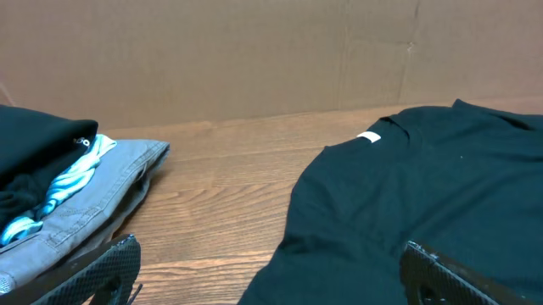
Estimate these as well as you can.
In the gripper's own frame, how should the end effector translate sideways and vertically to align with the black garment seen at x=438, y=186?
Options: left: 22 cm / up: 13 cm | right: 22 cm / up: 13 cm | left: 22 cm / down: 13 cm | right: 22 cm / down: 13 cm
right: 22 cm / down: 13 cm

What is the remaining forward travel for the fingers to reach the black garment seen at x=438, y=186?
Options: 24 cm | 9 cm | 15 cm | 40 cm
24 cm

